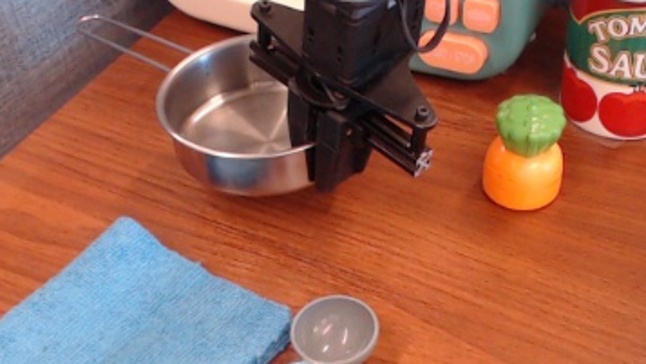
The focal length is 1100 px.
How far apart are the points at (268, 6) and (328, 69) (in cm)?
4.9
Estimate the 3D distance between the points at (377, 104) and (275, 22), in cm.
6.3
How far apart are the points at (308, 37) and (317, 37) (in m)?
0.006
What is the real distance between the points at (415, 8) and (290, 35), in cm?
5.5
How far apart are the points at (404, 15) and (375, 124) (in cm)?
4.6
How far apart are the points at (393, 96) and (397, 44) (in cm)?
2.7
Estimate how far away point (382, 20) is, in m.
0.44
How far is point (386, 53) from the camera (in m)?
0.46
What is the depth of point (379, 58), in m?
0.46
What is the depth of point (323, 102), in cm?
48.0
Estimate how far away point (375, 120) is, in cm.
46.8
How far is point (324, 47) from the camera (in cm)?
44.8
